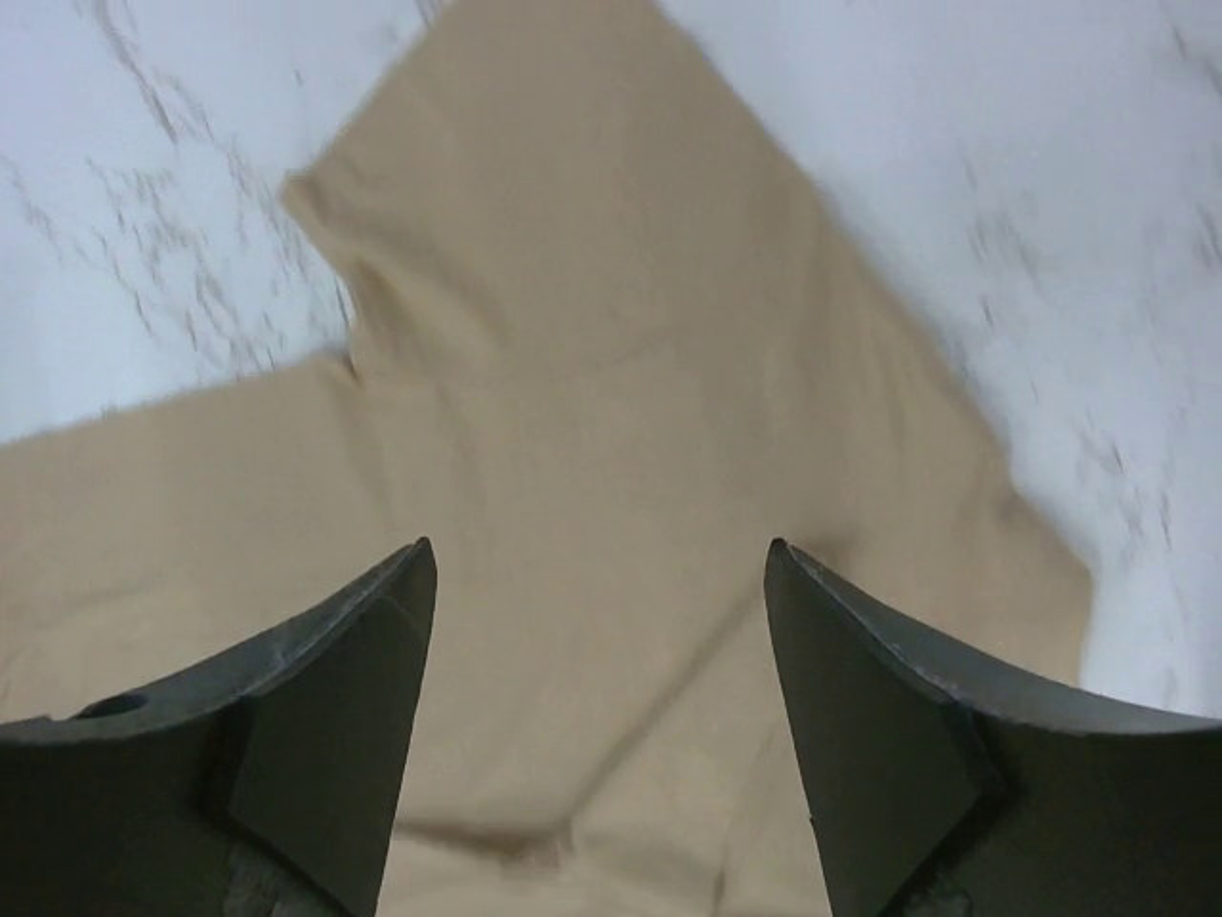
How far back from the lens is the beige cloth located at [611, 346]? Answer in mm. 312
